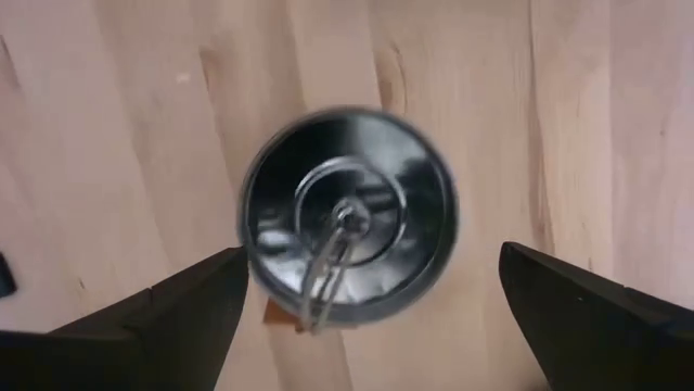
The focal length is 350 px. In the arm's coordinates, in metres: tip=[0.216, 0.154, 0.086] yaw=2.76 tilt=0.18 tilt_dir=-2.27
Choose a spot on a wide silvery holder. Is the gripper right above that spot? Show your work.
Wide silvery holder: pixel (348, 218)
Where the gripper would land: (370, 239)
Error right in the image ≈ -0.008 m
Error up in the image ≈ 0.009 m
Image right, in the arm's axes = (cos(yaw), sin(yaw)) = (cos(2.76), sin(2.76)) = (-0.928, 0.372)
Image up, in the arm's axes = (-sin(yaw), cos(yaw)) = (-0.372, -0.928)
Move = error right * image right + error up * image up = -0.008 * (-0.928, 0.372) + 0.009 * (-0.372, -0.928) = (0.004, -0.011) m
New position = tip + move = (0.216, 0.154) + (0.004, -0.011) = (0.220, 0.143) m
Distance to move = sqrt(0.004^2 + (-0.011)^2) = 0.012 m
Lined up (within 0.02 m)? 0.012 < 0.02, so yes
